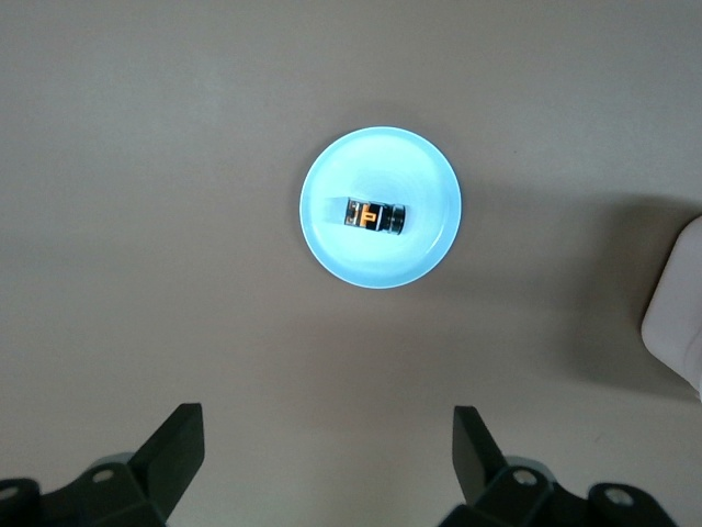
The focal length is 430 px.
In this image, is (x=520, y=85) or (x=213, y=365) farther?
(x=213, y=365)

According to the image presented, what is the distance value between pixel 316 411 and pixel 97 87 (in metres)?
0.471

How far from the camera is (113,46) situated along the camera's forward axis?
1.495 ft

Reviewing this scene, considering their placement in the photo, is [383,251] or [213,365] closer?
[383,251]

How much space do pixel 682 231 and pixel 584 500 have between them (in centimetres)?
55.4

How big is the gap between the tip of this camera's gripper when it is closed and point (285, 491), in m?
0.524

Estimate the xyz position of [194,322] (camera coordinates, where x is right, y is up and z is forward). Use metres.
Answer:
(-0.203, -0.069, 0.540)

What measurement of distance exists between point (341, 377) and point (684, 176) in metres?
0.489

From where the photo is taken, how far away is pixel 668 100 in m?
0.483

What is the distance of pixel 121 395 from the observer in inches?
22.23

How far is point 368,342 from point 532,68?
37.5 centimetres

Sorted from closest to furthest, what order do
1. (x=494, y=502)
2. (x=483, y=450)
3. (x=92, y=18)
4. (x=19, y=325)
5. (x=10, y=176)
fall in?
(x=494, y=502)
(x=483, y=450)
(x=92, y=18)
(x=10, y=176)
(x=19, y=325)

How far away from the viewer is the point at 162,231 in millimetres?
509

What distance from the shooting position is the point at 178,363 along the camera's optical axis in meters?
0.554

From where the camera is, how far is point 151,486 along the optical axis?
114mm

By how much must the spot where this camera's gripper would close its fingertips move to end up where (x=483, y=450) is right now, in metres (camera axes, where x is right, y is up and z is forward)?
(0.047, 0.011, -0.045)

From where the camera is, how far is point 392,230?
48.5cm

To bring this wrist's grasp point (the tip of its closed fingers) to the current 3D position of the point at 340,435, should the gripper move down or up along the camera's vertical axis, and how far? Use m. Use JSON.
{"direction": "down", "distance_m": 0.169}

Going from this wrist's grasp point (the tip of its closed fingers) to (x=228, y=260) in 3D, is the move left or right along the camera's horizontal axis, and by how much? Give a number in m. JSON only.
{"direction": "left", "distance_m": 0.144}

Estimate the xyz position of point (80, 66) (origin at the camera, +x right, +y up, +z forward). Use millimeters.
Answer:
(-299, 220, 460)

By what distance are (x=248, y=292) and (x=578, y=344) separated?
436mm

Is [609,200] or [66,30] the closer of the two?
[66,30]

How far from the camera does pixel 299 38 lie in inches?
18.04

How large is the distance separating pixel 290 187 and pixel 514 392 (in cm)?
40.3

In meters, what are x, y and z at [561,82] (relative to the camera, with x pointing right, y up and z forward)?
(0.233, 0.209, 0.476)

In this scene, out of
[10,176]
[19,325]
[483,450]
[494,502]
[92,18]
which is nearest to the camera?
[494,502]

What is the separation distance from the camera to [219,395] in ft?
1.863
